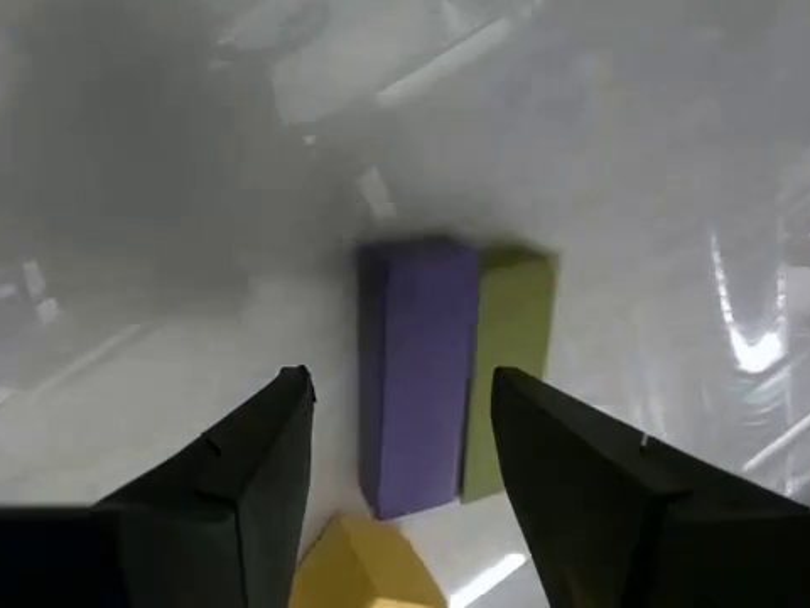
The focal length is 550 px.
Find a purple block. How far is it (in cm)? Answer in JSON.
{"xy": [419, 272], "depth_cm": 12.5}
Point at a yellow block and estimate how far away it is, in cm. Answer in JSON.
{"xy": [363, 571], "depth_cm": 14.7}
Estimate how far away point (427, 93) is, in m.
0.125
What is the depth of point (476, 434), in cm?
14.8
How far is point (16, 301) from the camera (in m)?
0.109
